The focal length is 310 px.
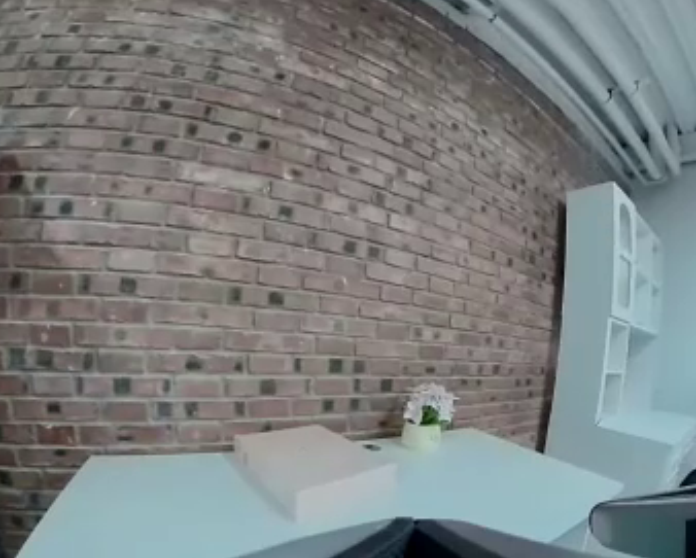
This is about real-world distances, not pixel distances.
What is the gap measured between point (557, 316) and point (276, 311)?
53.40 inches

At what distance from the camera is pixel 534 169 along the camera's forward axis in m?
1.389

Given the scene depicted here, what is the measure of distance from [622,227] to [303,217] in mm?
1504

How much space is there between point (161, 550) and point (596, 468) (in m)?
1.556

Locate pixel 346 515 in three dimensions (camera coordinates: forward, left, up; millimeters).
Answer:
(436, 17, -403)

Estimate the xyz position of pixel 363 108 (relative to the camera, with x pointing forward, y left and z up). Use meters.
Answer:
(1.015, -0.035, 0.558)

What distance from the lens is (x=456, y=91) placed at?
1.213 meters

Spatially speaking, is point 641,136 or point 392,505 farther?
point 641,136

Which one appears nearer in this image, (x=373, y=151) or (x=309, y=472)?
(x=309, y=472)

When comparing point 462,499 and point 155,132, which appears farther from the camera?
point 155,132

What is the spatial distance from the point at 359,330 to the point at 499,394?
713 millimetres

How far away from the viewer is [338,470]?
19.90 inches

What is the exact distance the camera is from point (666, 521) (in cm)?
5.6

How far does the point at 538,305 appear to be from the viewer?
1.298 m

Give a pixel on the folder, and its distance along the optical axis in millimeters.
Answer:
[314, 468], 511 millimeters

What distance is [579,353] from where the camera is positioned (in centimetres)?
115.4

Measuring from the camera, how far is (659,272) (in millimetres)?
1545

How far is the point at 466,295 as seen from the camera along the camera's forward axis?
1.104 metres
